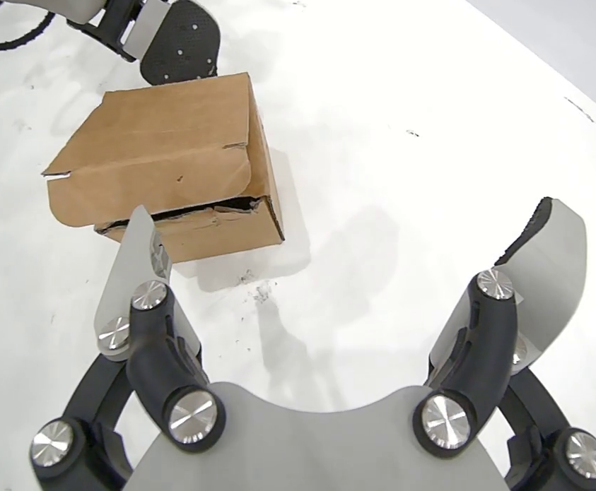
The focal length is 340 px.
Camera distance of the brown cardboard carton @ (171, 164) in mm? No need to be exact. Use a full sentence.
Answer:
Looking through the camera, the brown cardboard carton @ (171, 164) is about 145 mm away.
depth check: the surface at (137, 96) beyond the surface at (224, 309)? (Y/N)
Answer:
N
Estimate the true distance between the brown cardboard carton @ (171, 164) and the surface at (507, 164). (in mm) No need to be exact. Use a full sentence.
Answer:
The distance of the brown cardboard carton @ (171, 164) from the surface at (507, 164) is about 237 mm.
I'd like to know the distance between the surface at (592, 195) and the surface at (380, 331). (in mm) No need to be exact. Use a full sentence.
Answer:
Measured point to point, the surface at (592, 195) and the surface at (380, 331) are 196 mm apart.
